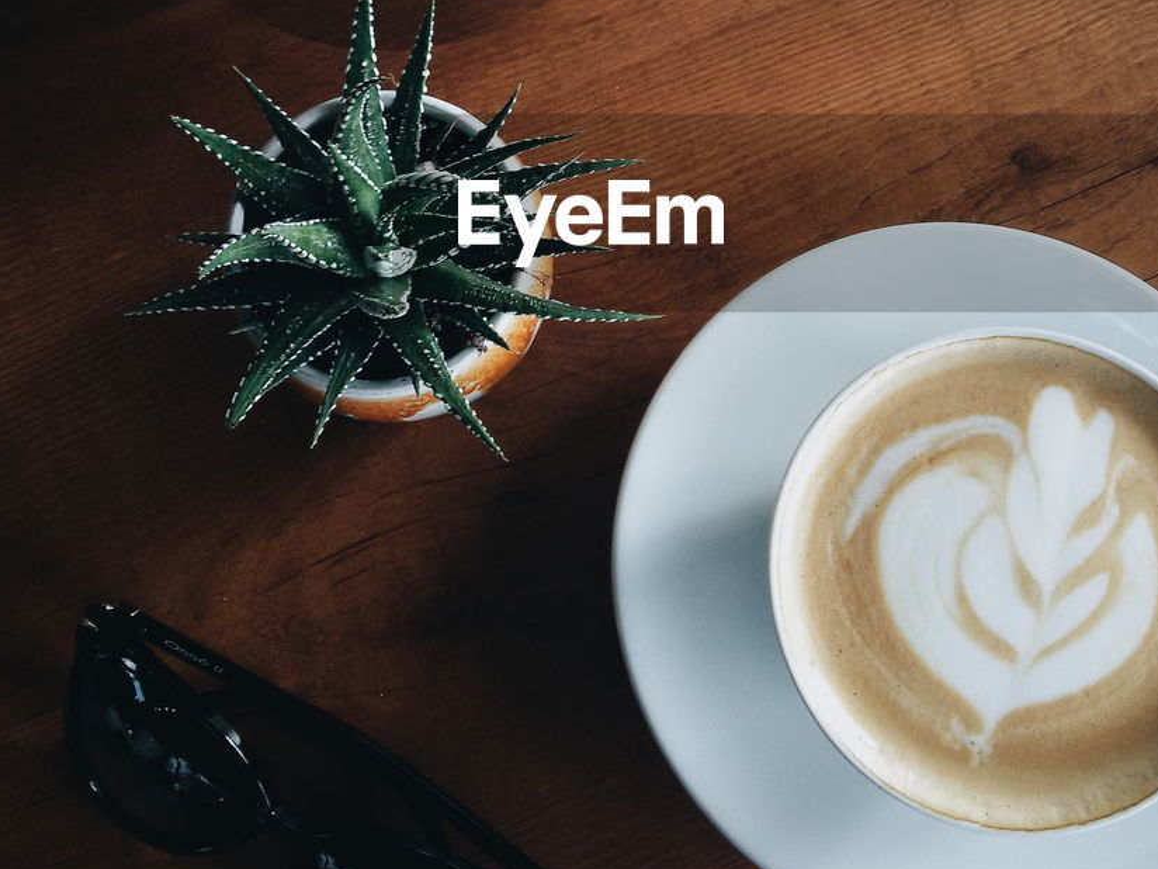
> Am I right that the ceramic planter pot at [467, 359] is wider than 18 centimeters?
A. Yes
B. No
B. No
